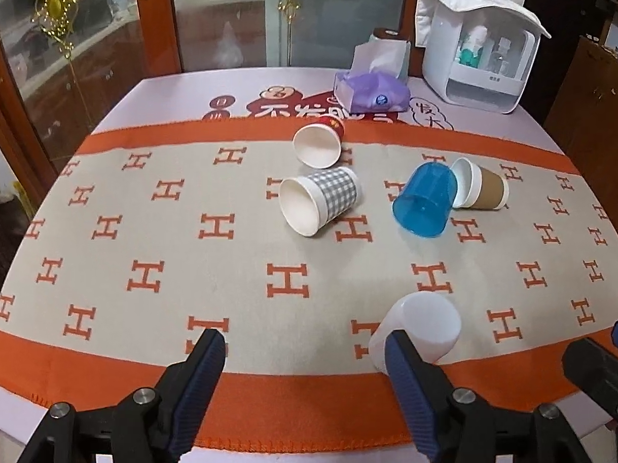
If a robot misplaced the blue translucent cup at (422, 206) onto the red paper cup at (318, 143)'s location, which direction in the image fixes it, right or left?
Right
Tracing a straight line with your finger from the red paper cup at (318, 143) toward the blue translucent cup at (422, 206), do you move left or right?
Right
